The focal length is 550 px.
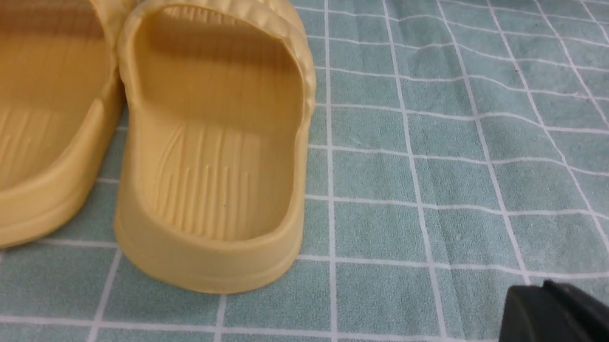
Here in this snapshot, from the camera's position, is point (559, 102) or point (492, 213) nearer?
point (492, 213)

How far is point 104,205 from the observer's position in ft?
0.855

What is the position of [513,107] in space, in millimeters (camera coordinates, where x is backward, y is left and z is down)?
(-362, -139, -42)

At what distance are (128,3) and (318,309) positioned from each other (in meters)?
0.190

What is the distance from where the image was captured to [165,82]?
30.0 centimetres

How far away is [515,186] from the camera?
30.5 cm

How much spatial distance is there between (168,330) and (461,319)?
0.124m

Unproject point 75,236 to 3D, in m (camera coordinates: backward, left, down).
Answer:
(-0.246, 0.101, 0.029)

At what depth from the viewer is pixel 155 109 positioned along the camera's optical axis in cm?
28.1

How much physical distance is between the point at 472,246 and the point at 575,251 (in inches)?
2.15

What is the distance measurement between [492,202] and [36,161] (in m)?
0.225

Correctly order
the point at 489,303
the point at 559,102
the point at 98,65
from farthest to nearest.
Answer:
the point at 559,102 > the point at 98,65 > the point at 489,303

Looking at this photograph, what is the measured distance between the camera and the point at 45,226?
0.227 metres

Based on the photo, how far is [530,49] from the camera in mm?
424

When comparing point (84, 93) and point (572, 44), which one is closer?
point (84, 93)

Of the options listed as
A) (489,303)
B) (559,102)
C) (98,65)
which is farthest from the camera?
(559,102)

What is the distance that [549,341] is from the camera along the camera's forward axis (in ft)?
0.298

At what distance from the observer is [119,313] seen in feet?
0.725

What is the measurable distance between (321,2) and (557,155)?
0.715 ft

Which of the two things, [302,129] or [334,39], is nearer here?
[302,129]

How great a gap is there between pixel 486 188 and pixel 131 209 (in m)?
0.188

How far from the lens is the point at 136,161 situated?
238 mm

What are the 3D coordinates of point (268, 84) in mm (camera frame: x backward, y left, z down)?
(-318, 20, -50)
